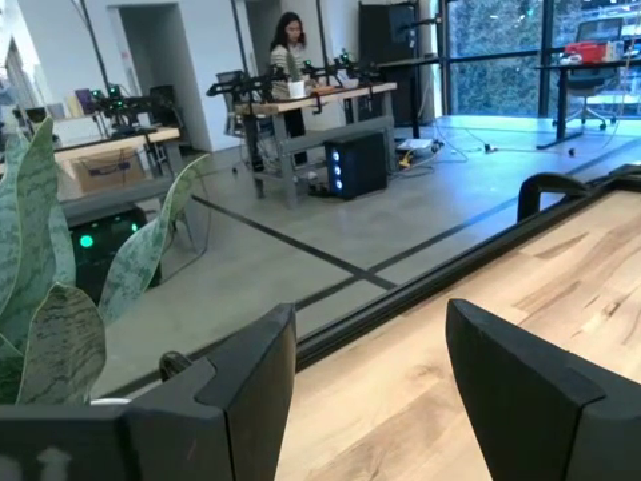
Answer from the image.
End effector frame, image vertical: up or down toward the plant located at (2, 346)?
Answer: Down.
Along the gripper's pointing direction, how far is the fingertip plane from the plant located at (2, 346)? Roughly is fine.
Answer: 49mm.
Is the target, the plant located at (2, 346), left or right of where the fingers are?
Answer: Left.
